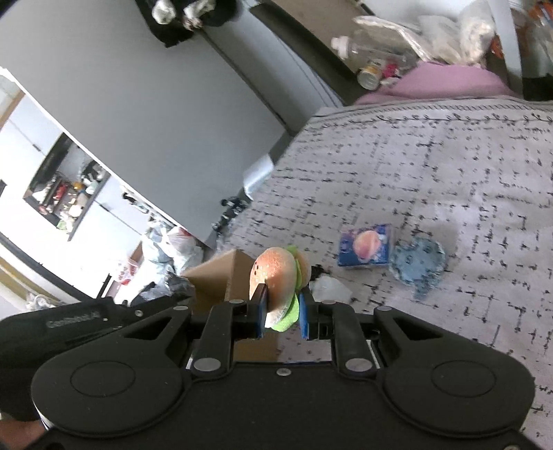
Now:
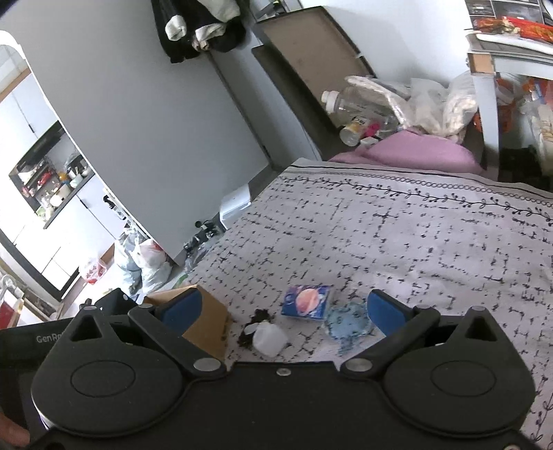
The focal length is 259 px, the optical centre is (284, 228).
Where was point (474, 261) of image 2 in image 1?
[534, 178]
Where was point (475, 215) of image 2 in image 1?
[522, 132]
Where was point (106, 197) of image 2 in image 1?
[125, 194]
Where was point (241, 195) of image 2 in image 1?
[263, 165]
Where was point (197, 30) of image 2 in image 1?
[186, 9]
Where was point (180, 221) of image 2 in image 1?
[205, 202]
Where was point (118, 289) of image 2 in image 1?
[152, 283]
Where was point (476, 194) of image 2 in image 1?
[516, 112]
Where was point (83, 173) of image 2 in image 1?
[98, 178]
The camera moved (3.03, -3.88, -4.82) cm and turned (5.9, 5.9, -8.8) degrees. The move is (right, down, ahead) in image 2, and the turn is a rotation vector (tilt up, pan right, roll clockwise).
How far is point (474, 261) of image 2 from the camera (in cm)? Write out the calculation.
Match in image 1: (534, 178)
Lens distortion: too large to triangulate
Depth: about 27.8 cm
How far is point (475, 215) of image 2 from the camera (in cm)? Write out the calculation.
Match in image 1: (522, 132)
Lens distortion: too large to triangulate
Depth: about 31.6 cm
